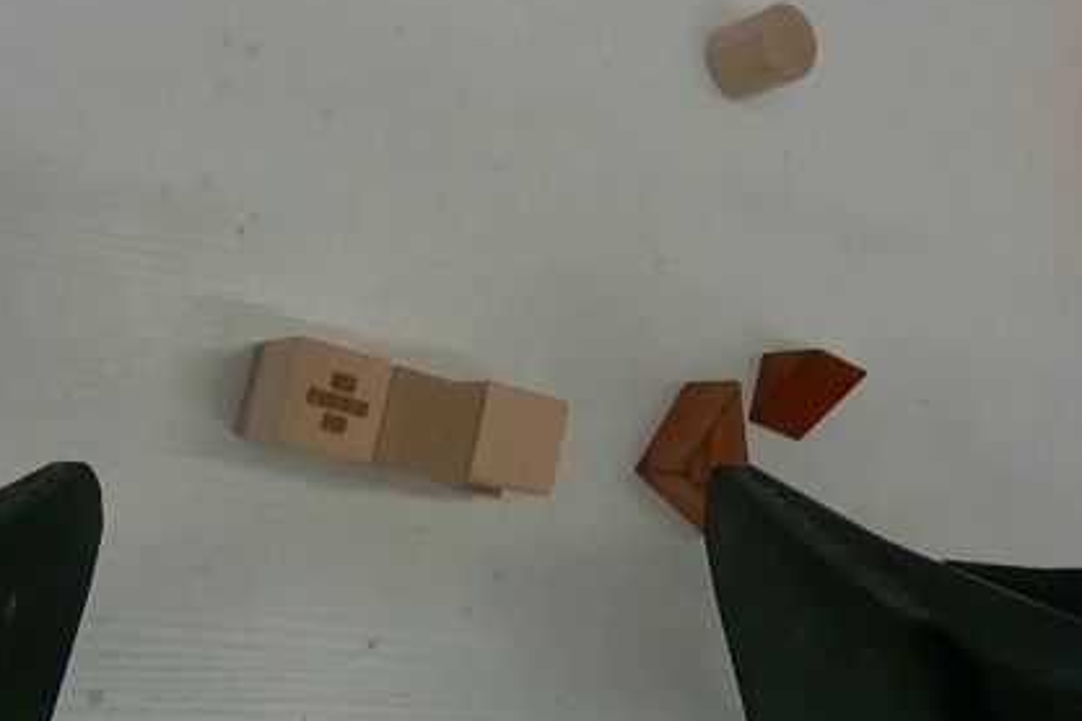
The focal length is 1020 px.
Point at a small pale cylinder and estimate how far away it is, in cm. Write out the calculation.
Position in the image: (761, 50)
Edge pixels: (709, 73), (812, 31)
Apparent size = √((812 - 709)² + (73 - 31)²) = 111 px
Physical size ≈ 4.1 cm
Distance from the camera = focal length · physical size / apparent size = 1020 · 4.1 / 111 = 37.7 cm
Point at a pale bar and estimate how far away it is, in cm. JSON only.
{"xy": [393, 416], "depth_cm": 28.9}
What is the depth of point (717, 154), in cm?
40.8
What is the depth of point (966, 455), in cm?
47.1
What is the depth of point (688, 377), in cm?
39.6
